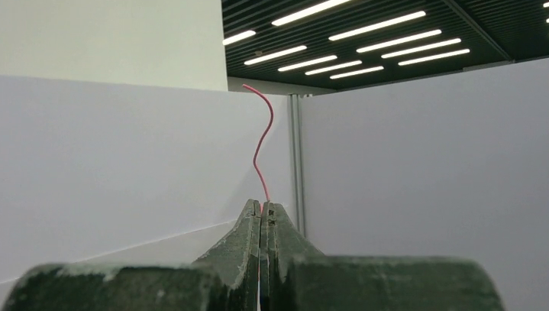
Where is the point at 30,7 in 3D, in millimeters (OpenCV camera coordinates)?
(-447, -272, 604)

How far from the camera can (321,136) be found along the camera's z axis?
41.91 inches

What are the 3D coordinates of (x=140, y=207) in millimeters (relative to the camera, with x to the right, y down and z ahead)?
(-287, 111, 698)

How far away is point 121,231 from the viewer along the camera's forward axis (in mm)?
668

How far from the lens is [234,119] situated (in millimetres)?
900

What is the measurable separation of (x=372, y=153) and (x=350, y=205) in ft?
0.580

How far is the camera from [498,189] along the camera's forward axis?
755 mm

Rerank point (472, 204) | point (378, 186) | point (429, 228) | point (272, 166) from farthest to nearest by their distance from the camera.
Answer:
point (272, 166) > point (378, 186) > point (429, 228) > point (472, 204)

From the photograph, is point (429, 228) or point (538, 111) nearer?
point (538, 111)

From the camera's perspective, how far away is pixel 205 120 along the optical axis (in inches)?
32.63

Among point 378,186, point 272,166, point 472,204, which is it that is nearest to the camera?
point 472,204

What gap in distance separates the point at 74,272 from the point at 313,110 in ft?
3.497

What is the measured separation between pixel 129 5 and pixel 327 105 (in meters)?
0.601

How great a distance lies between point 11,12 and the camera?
1.911ft

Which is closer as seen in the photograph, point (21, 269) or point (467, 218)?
point (21, 269)

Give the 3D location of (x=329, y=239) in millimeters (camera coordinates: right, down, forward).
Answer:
(180, 276, 1073)

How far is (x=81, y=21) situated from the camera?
66.8 centimetres

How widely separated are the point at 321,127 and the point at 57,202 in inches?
29.28

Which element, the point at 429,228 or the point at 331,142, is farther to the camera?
the point at 331,142

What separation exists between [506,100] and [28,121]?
948 millimetres

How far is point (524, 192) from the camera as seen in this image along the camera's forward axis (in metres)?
0.723

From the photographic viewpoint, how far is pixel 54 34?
0.631m

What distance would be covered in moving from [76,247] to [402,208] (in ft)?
2.577
